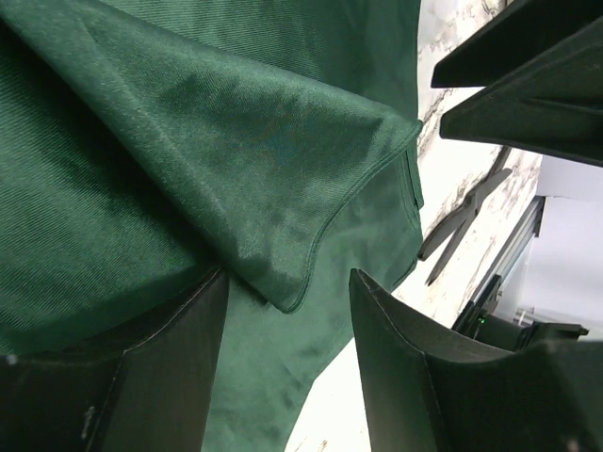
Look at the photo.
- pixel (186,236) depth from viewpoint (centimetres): 14.0
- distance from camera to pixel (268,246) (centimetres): 16.5
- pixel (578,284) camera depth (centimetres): 72.8
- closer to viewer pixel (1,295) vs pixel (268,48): pixel (1,295)
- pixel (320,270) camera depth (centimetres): 21.8
